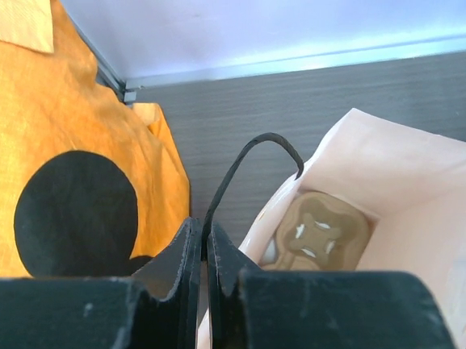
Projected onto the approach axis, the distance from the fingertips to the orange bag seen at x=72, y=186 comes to 108 mm.
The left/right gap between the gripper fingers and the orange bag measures 123 mm to the left.
